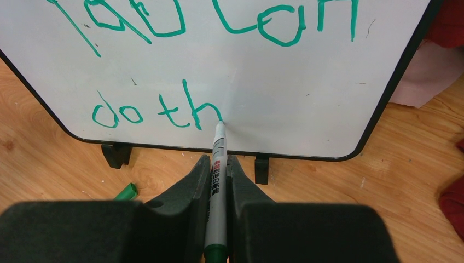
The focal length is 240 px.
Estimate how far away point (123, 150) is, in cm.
25.9
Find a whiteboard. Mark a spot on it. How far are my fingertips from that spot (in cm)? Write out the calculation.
Where the fingertips would meet: at (220, 161), depth ≈ 14.9 cm
Whiteboard: at (139, 69), depth ≈ 18.3 cm
Forward = object depth − fingertip depth = 18.3 − 14.9 = 3.4 cm
Right of the fingertips ≈ -6.5 cm
Down from the fingertips ≈ -6.7 cm
Straight-line distance = √(forward² + right² + down²) = √(3.4² + (-6.5)² + (-6.7)²) = 9.9 cm
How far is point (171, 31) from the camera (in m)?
0.157
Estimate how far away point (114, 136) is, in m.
0.251
